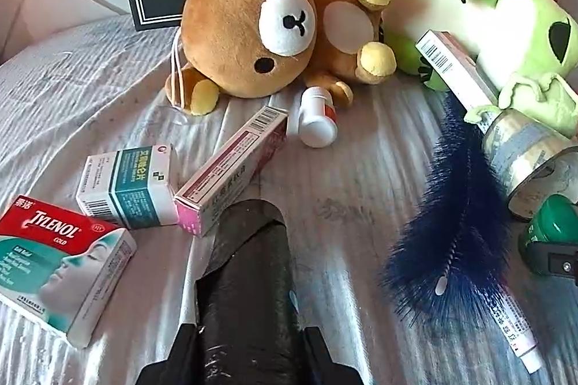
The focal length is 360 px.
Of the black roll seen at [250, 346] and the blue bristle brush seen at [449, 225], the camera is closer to the black roll.
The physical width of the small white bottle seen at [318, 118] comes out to 2.7 centimetres.
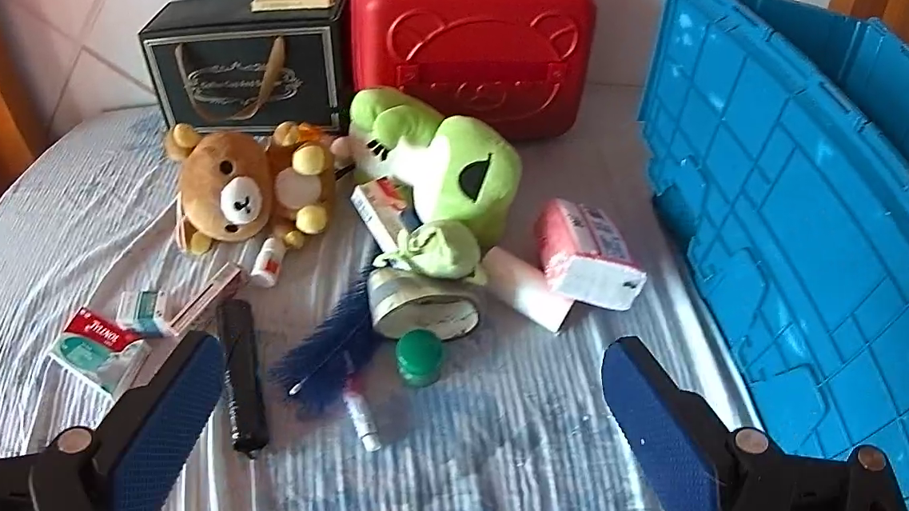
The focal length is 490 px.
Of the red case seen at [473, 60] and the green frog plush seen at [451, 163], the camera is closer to the green frog plush.
